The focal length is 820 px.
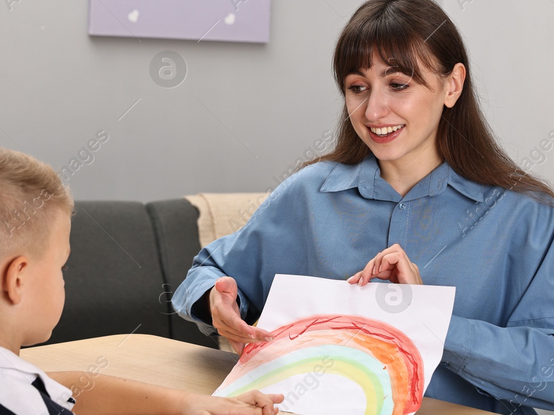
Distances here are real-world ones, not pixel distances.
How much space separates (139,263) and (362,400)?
5.28ft

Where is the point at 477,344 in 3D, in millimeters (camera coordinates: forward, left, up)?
(1230, -301, -205)

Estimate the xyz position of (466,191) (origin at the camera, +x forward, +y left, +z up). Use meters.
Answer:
(1.47, -0.34, 0.03)

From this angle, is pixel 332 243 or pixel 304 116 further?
pixel 304 116

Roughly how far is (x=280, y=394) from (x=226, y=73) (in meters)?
2.10

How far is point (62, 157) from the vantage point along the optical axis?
2.85 m

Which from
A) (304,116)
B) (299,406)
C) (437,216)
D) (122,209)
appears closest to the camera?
(299,406)

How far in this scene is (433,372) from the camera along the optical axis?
4.02 feet

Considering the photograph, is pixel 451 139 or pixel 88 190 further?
pixel 88 190

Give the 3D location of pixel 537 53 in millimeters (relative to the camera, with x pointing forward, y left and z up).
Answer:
(2591, -832, 493)

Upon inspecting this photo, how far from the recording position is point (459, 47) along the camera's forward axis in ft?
5.01

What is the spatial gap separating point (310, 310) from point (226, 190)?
1.88 metres

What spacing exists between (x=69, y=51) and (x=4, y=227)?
202 centimetres

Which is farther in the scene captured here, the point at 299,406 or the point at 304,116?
the point at 304,116

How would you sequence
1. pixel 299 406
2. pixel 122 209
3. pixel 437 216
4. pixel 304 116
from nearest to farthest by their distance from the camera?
pixel 299 406 → pixel 437 216 → pixel 122 209 → pixel 304 116

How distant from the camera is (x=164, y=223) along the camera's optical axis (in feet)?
8.99

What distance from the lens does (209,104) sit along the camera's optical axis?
3.05 meters

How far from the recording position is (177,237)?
2731 mm

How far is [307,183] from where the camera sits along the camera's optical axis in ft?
5.30

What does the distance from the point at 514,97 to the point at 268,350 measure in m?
1.76

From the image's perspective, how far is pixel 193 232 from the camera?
2761 mm

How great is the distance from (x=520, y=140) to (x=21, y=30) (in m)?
1.71

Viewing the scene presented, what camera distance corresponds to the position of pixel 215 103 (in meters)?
3.07
